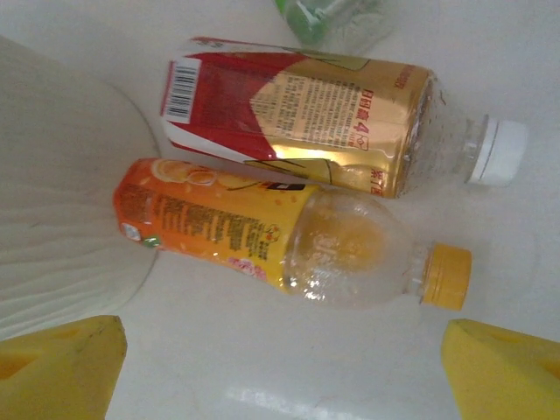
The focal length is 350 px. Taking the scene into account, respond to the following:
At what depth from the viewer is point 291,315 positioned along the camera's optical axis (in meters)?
0.232

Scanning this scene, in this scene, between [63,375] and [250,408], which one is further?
[250,408]

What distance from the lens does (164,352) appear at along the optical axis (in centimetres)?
27.6

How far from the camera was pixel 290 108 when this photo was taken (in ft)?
0.538

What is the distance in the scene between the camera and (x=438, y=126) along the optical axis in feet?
0.513

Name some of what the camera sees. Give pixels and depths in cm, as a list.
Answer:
- orange juice bottle (262, 232): 17.4 cm
- red-and-gold bottle (297, 114): 16.3 cm
- desk (542, 70): 17.5 cm
- green bottle (328, 17): 17.5 cm

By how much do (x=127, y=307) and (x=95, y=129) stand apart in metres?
0.152

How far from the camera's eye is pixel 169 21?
272 mm

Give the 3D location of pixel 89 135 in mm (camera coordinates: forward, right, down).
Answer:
(217, -120, -48)

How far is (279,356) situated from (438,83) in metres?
0.192

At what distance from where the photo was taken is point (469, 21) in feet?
0.618

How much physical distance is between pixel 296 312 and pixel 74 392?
0.170 meters

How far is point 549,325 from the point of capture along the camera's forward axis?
17.5cm

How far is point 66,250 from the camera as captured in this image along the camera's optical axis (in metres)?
0.196

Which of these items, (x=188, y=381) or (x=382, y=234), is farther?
(x=188, y=381)

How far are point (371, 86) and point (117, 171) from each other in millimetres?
171

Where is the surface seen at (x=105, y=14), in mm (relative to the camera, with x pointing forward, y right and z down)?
(302, -153, -173)

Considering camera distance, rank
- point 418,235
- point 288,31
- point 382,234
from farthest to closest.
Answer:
1. point 288,31
2. point 418,235
3. point 382,234
